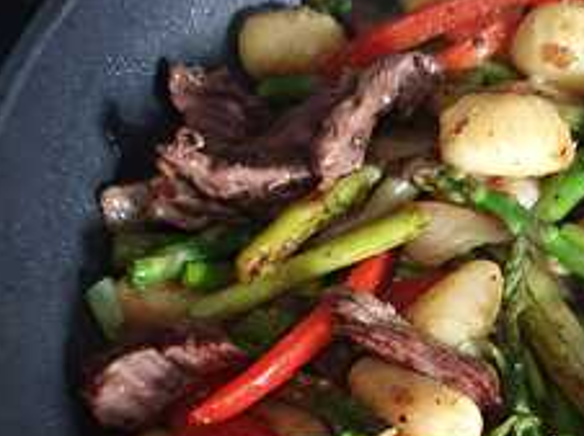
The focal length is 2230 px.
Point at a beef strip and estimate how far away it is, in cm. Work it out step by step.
Position in the image: (288, 140)
Opposite edges: (158, 163), (430, 91)
Apparent size = sqrt((430 - 158)**2 + (163 - 91)**2) = 281 px
Actual size ~ 6.3 cm
Depth = focal length * actual size / apparent size = 2230 * 6.3 / 281 = 50.0 cm
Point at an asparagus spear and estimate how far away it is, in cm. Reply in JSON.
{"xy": [523, 380], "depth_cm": 48.1}
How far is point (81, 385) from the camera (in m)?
0.487
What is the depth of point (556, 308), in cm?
48.6
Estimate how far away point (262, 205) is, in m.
0.508
